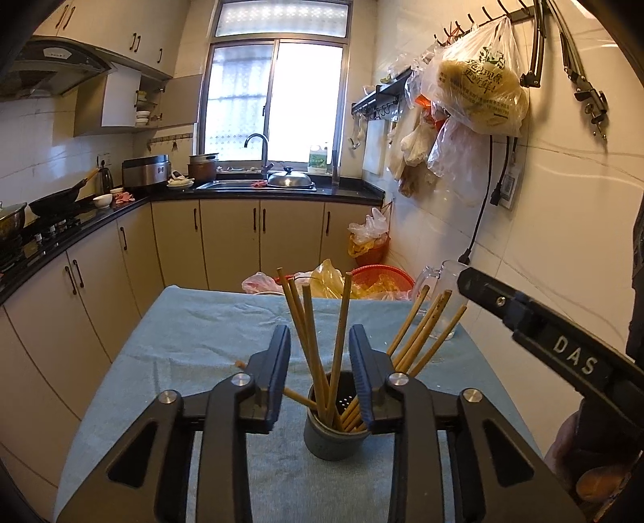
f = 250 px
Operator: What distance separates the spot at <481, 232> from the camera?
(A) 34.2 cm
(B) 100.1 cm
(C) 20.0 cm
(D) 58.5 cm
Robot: (D)
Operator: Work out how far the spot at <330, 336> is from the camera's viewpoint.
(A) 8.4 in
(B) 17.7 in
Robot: (B)
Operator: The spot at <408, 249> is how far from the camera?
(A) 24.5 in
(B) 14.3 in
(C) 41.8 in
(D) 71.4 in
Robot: (C)
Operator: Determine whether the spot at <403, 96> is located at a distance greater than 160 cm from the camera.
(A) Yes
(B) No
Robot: (B)
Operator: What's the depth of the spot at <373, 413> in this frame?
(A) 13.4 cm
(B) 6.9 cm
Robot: (B)
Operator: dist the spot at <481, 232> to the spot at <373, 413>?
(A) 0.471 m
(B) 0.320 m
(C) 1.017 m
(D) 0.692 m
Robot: (D)
